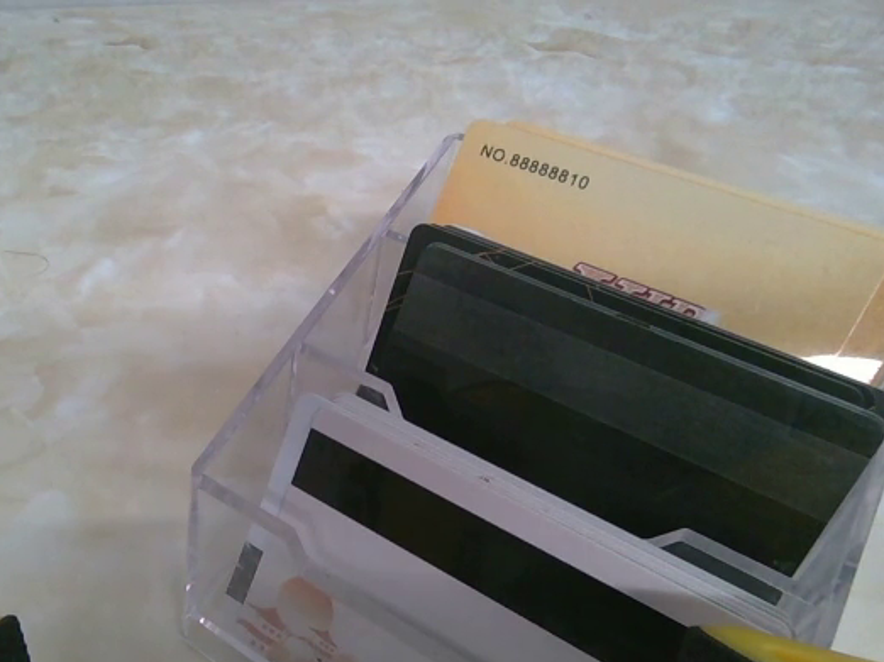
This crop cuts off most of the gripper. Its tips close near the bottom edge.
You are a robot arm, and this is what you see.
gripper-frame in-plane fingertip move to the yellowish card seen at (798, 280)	8.4cm right and 4.0cm up
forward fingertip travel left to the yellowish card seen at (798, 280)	5.3cm
